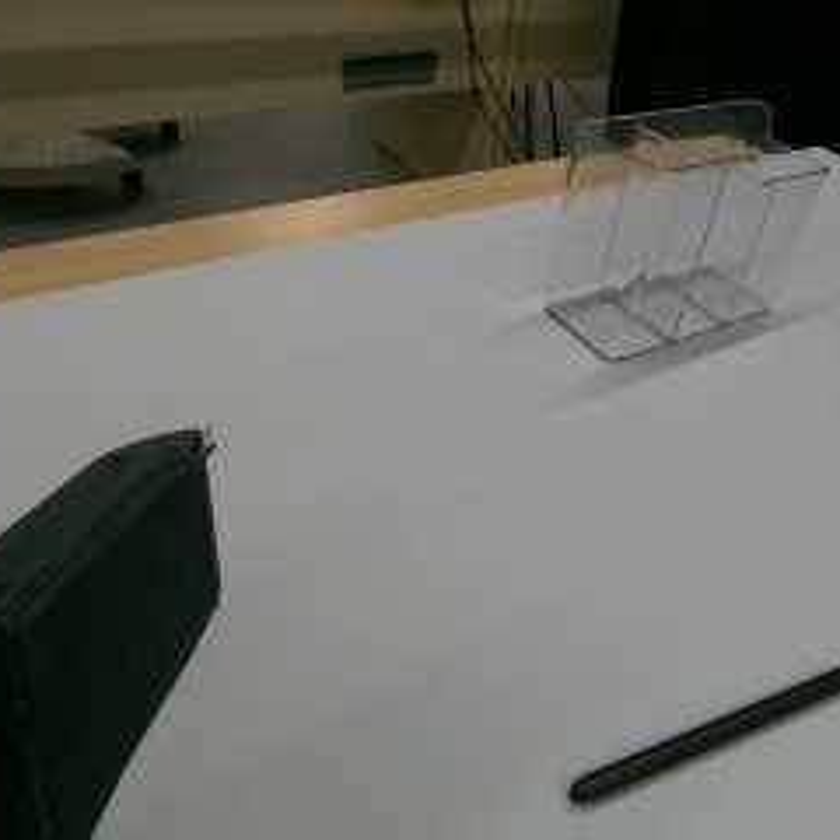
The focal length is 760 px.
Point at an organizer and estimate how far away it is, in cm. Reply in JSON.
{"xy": [694, 194], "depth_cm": 33.5}
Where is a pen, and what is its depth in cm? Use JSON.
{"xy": [684, 747], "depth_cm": 22.5}
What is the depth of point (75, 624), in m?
0.06
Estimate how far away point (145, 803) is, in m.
0.20
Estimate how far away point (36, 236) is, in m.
1.63
